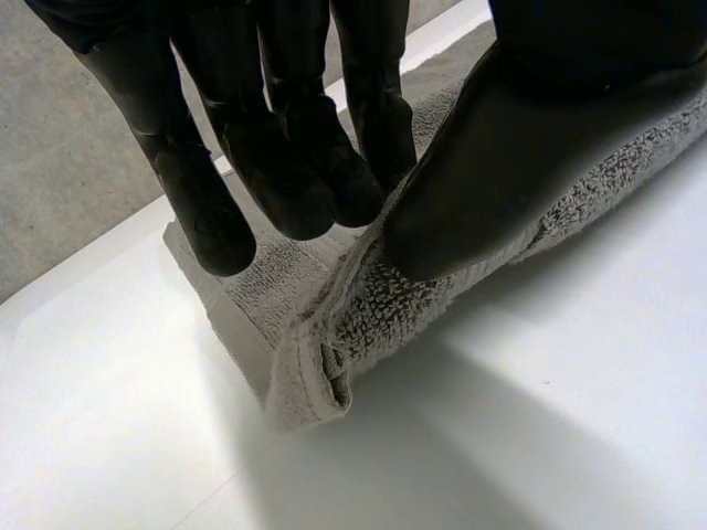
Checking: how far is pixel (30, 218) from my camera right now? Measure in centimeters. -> 54.8cm
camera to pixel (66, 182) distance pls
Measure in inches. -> 21.9in
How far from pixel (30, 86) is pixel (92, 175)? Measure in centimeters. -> 11.6cm
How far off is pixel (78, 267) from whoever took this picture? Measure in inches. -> 20.3in
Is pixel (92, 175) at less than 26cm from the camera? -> no
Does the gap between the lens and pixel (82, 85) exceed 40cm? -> yes
